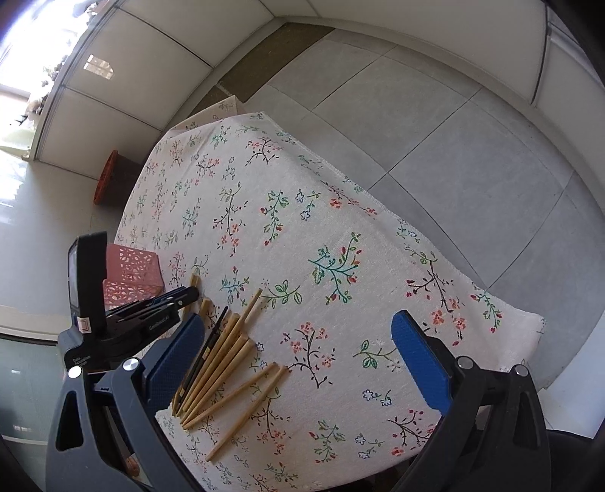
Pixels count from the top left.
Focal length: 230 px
Query: Next, the distance between pixel x=308, y=58 and pixel x=281, y=415.
a) 55.5 cm b) 92.8 cm
Result: b) 92.8 cm
Query: What depth would a depth sensor at the camera report for pixel x=329, y=92?
a) 53.9 cm b) 26.6 cm
Result: a) 53.9 cm
Query: For this image, determine the depth of pixel x=308, y=58.
a) 216.8 cm b) 114.9 cm c) 32.2 cm d) 60.9 cm
Result: d) 60.9 cm
Query: Of pixel x=206, y=425 and pixel x=450, y=298, which one is farther from the camera?
a) pixel x=450, y=298 b) pixel x=206, y=425
Result: b) pixel x=206, y=425
Query: which of pixel x=154, y=107 and pixel x=281, y=415 does the camera see from farther away
a) pixel x=154, y=107 b) pixel x=281, y=415
Result: a) pixel x=154, y=107
Query: How far off is pixel x=219, y=128 from whoever took this picture?
a) 30.2 cm b) 14.0 cm c) 6.5 cm
Result: a) 30.2 cm
